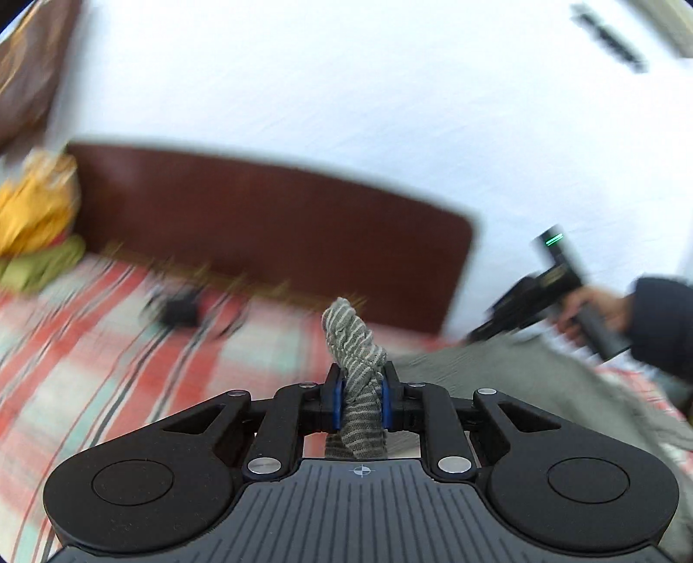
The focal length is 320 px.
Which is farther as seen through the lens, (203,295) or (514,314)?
(203,295)

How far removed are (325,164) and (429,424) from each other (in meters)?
0.476

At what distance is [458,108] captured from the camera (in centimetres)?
46.5

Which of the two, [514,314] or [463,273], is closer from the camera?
[514,314]

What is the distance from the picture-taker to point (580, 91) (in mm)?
448

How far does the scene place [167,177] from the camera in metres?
0.455

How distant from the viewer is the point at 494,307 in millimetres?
371

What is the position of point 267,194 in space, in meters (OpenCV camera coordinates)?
(-0.145, -0.153, 0.487)

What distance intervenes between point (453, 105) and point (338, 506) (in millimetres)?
563

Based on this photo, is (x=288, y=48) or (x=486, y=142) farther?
(x=486, y=142)

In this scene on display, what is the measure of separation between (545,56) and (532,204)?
1.019ft

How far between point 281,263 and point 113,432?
37.0 cm

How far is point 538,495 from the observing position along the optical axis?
0.044 metres

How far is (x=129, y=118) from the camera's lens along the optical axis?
0.408 m

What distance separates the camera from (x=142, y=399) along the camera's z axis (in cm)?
28.6

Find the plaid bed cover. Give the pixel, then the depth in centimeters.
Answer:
(108,346), 33.1 centimeters

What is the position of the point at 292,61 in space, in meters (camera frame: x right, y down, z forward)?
(-0.105, -0.363, 0.414)

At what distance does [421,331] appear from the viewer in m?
0.602

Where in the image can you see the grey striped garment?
[359, 346]
